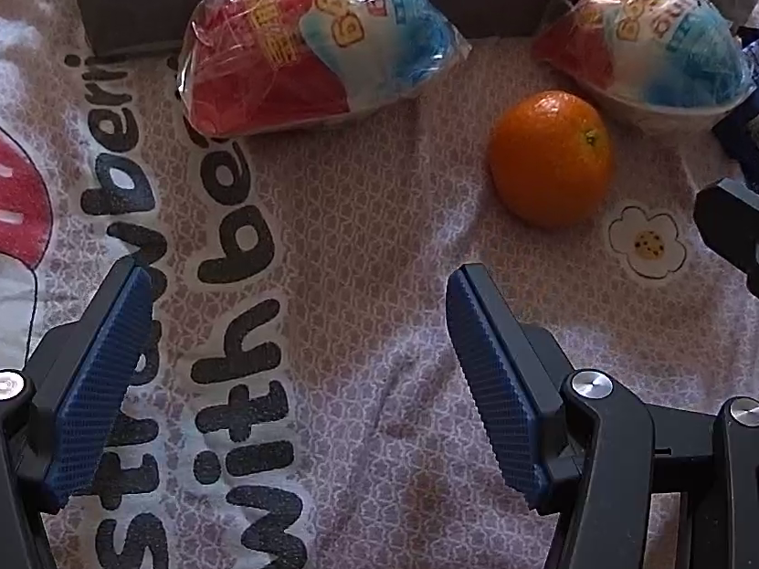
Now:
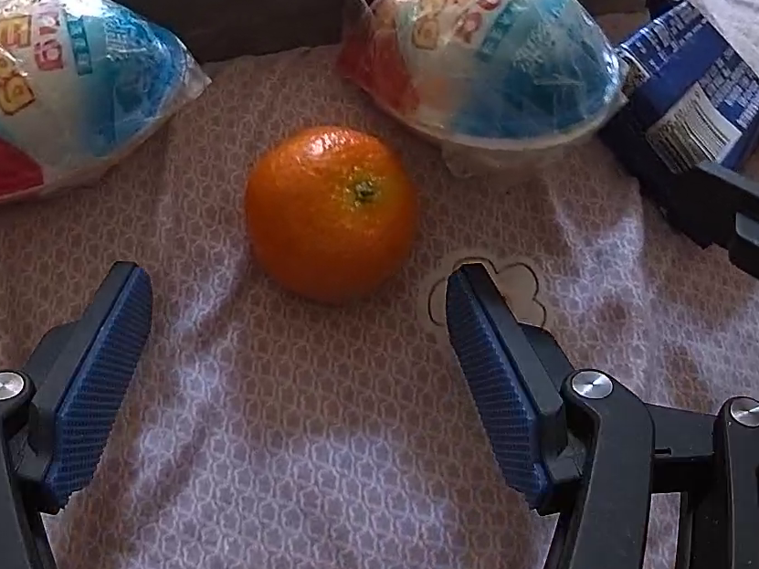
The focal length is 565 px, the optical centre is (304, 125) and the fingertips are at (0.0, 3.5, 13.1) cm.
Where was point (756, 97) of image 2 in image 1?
out of view
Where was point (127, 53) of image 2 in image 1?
[426, 14]
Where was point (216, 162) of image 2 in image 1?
[453, 115]
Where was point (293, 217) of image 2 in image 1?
[549, 151]
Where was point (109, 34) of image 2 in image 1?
out of view
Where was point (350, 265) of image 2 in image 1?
[582, 192]
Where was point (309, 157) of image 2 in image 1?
[554, 109]
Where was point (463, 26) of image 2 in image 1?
[657, 27]
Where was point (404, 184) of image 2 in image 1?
[608, 137]
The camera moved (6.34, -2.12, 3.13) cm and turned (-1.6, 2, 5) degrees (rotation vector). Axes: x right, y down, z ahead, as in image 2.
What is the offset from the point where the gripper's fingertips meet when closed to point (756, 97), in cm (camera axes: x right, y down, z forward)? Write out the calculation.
Same point in image 1: out of view, so can't triangulate
Depth ≈ 13.5 cm
Right of the camera ≈ 14.2 cm
Down from the camera ≈ -0.9 cm
From the fingertips = (right, down, depth) - fingertips = (14.2, -0.9, 13.5) - (0.0, 3.5, 13.1) = (14.2, -4.4, 0.4) cm
Between the fingers? no
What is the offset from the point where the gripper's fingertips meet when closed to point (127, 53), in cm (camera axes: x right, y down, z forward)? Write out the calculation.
Same point in image 1: (426, 14)
Lens distortion: small
Without the rotation = (426, 14) rotated by (1.6, -2, -5) degrees = (395, -11)
Parallax in x = 395 - 127 = 268 px
Pixels from centre = 395 - 304 = 91 px
Depth = (focal length × move right - pixels from centre × move ahead) / parallax = (565 × 6.34 - 91 × 3.13) / 268 = (3582.1 - 284.83) / 268 = 3297.27 / 268 = 12.3 cm
Right of the camera ≈ -4.0 cm
Down from the camera ≈ -1.6 cm
From the fingertips = (right, down, depth) - fingertips = (-4.0, -1.6, 12.3) - (0.0, 3.5, 13.1) = (-4.0, -5.1, -0.8) cm
Between the fingers? no
